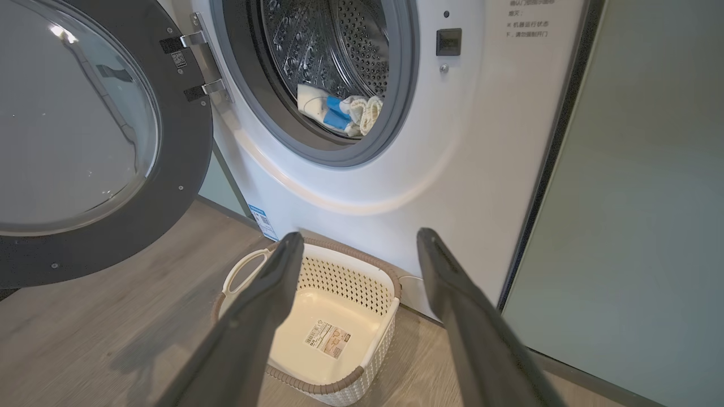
> Can you see the basket? Yes or no?
yes
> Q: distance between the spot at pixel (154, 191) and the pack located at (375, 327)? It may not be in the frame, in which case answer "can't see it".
can't see it
